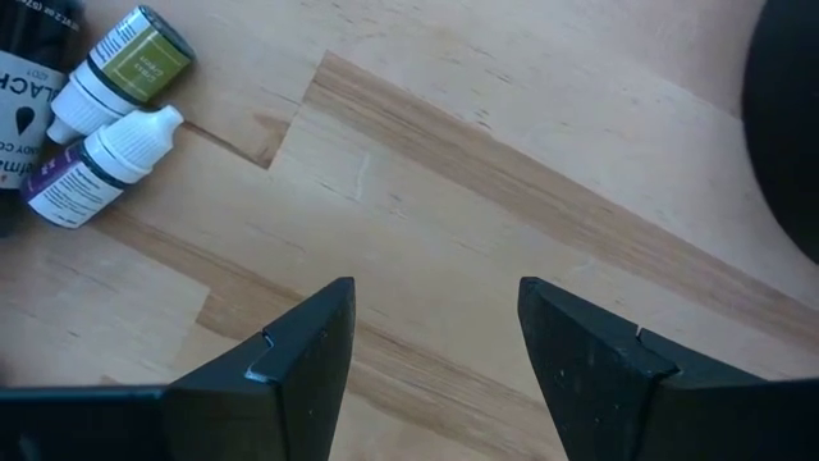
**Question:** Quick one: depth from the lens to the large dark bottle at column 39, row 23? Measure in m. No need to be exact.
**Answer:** It's 0.11 m away.

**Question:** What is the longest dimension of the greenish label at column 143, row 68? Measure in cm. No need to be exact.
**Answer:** My estimate is 2 cm.

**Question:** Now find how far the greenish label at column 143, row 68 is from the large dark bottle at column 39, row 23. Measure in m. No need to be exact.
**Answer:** 0.03 m or so.

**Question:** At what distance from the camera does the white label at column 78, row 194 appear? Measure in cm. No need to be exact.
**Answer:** About 12 cm from the camera.

